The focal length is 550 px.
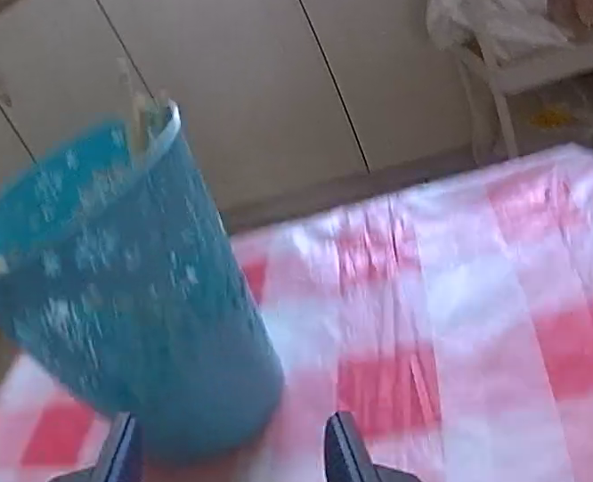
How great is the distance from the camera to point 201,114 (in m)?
1.137

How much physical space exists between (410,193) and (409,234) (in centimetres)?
4.9

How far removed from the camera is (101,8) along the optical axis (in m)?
1.001

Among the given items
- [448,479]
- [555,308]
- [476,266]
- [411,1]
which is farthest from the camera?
[411,1]

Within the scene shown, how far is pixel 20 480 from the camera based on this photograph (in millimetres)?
304

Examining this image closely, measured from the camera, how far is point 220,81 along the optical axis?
3.568 ft

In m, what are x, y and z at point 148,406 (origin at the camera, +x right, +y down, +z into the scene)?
(-0.068, 0.076, 0.239)

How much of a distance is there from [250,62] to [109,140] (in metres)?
0.824

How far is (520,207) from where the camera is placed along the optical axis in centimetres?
34.1

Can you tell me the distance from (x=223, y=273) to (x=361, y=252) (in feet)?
0.470

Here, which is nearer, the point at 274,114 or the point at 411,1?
the point at 411,1

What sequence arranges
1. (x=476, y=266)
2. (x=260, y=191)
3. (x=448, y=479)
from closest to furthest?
1. (x=448, y=479)
2. (x=476, y=266)
3. (x=260, y=191)

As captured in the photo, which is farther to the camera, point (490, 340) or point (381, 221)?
point (381, 221)

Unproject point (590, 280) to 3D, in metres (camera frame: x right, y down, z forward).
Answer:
(0.163, 0.018, 0.271)

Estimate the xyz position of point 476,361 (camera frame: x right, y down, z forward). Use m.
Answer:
(0.092, 0.059, 0.263)

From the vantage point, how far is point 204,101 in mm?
1119

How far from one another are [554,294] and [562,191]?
3.61 inches

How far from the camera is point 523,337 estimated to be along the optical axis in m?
0.263

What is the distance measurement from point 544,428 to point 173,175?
0.638ft

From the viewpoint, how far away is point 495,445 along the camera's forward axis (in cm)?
22.2

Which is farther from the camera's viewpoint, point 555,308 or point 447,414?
point 555,308

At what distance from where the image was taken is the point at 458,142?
110.9 centimetres

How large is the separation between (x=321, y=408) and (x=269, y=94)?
2.972 ft
